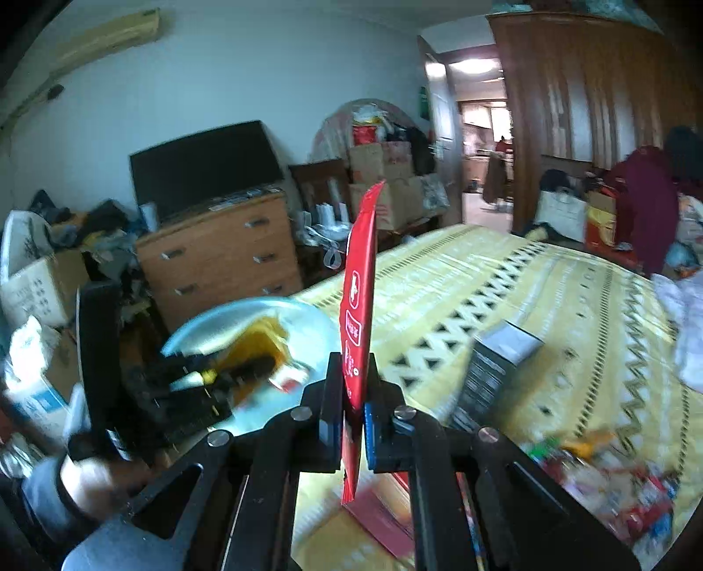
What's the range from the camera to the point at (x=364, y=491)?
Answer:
29.9 cm
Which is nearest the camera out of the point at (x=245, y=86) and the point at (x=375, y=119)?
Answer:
The point at (x=245, y=86)
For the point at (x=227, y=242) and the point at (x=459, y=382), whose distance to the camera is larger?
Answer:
The point at (x=227, y=242)
